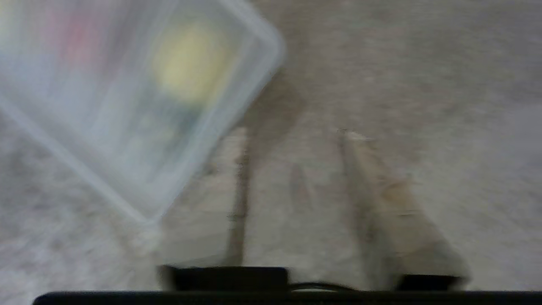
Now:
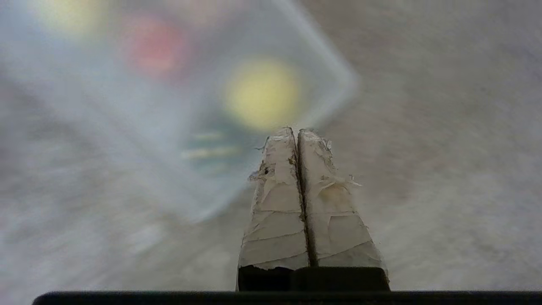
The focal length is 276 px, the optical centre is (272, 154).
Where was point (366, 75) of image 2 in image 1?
[327, 11]
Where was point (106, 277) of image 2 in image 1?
[130, 276]
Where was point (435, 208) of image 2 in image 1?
[465, 164]
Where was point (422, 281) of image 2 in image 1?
[472, 261]
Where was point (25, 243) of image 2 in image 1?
[63, 249]
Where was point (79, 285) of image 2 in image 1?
[110, 285]
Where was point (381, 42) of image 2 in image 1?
out of view
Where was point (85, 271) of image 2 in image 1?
[112, 272]
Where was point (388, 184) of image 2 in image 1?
[391, 142]
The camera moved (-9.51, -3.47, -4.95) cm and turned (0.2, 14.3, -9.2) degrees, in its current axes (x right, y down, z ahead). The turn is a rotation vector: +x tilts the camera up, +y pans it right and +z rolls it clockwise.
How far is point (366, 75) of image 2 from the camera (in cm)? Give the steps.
Same point in image 1: (327, 11)
Lens distortion: small
Corrected for the turn = (327, 11) rotated by (-0.2, -14.3, 9.2) degrees = (279, 21)
Shift in x = 279 − 366 = -87 px
Pixels from centre = 279 − 272 = 7 px
Depth = (focal length × move right − pixels from centre × move ahead) / shift = (276 × (-9.51) − 7 × (-4.95)) / (-87) = (-2624.76 − (-34.65)) / (-87) = -2590.11 / (-87) = 29.8 cm
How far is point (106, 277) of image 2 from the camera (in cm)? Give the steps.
Same point in image 1: (130, 276)
Lens distortion: small
Corrected for the turn = (130, 276) rotated by (-0.2, -14.3, 9.2) degrees = (4, 266)
Shift in x = 4 − 106 = -102 px
Pixels from centre = 4 − 272 = -268 px
Depth = (focal length × move right − pixels from centre × move ahead) / shift = (276 × (-9.51) − (-268) × (-4.95)) / (-102) = (-2624.76 − 1326.6) / (-102) = -3951.36 / (-102) = 38.7 cm
